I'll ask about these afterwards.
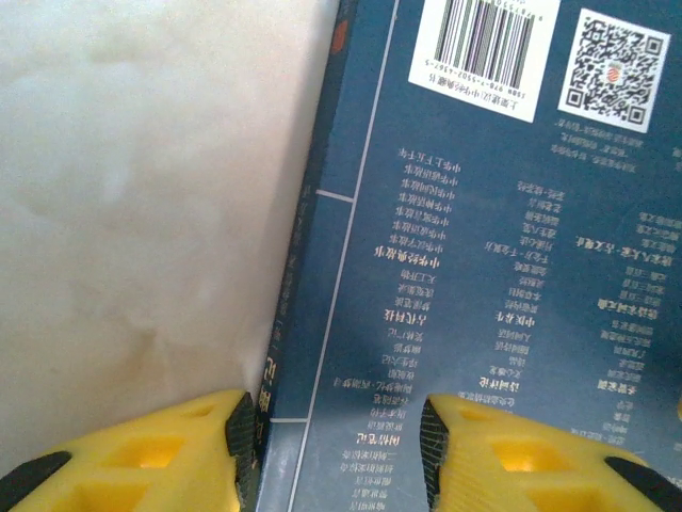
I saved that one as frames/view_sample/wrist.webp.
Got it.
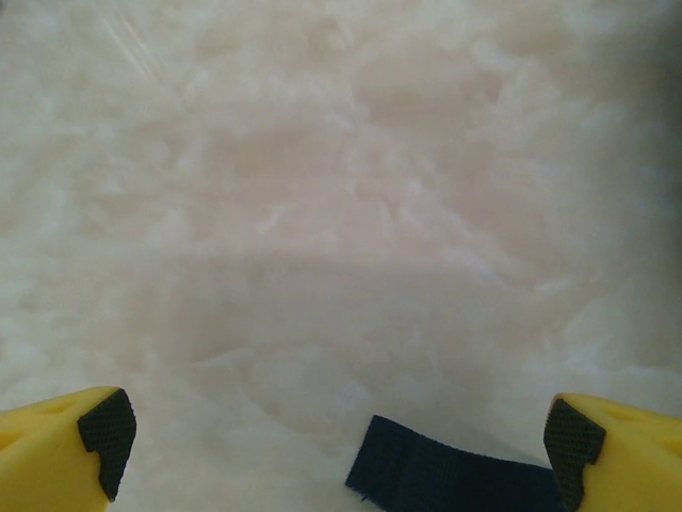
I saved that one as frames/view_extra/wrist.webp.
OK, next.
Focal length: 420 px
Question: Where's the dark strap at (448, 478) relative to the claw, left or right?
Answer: right

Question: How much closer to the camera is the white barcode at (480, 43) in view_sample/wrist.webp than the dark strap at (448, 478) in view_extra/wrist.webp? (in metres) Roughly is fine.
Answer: 0.05

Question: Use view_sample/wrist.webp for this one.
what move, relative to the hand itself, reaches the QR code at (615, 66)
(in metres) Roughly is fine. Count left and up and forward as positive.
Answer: (-0.07, 0.07, 0.04)

